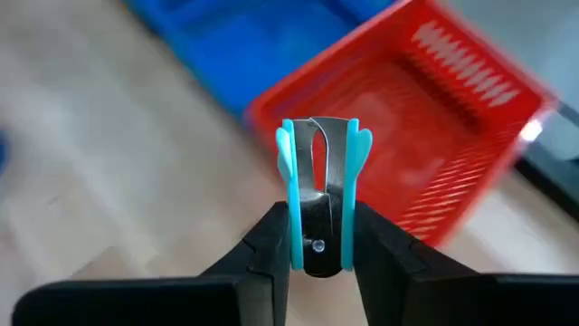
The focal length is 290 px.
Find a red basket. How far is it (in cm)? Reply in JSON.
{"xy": [412, 76], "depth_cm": 22.5}
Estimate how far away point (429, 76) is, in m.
0.216
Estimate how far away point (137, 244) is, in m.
0.174
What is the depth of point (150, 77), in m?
0.215
